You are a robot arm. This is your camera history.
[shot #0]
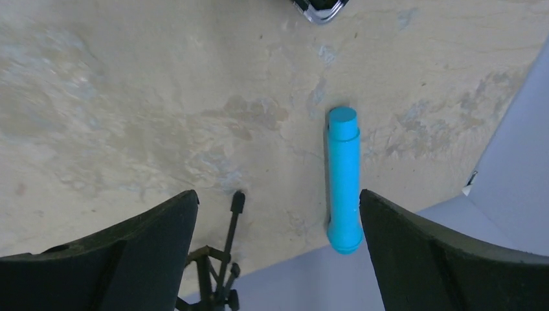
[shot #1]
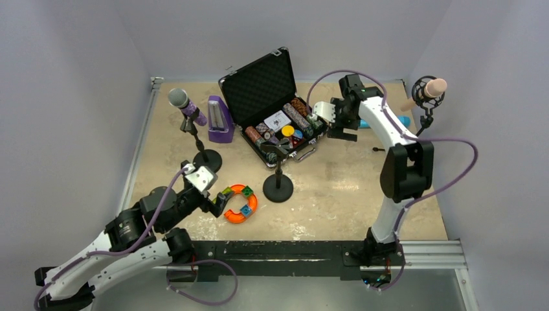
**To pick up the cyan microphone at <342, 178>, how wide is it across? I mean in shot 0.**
33 millimeters

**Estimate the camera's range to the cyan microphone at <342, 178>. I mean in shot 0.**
295 millimeters

